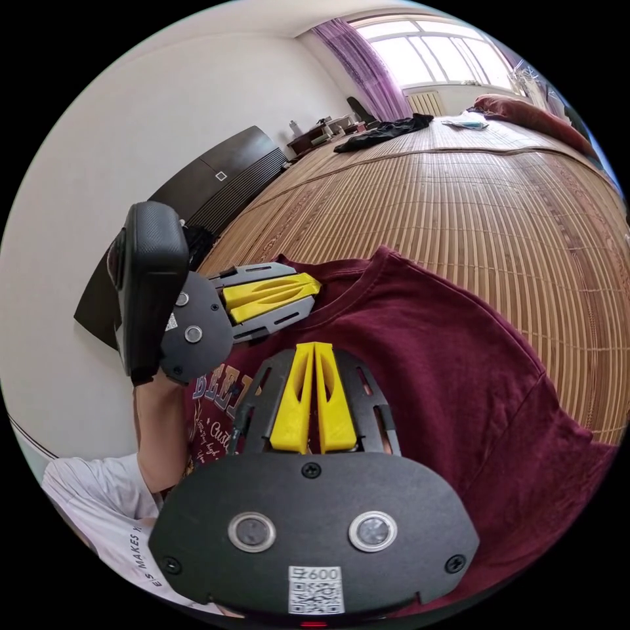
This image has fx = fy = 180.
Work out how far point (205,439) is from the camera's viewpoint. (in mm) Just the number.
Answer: 260
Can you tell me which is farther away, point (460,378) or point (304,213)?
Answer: point (304,213)
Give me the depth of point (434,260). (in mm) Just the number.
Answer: 201
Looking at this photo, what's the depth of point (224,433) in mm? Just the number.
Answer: 243
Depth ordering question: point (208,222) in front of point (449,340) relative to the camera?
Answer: no
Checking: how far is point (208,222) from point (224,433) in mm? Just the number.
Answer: 1752
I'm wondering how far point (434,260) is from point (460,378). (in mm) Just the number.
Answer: 149
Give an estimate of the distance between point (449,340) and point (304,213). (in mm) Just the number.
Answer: 491
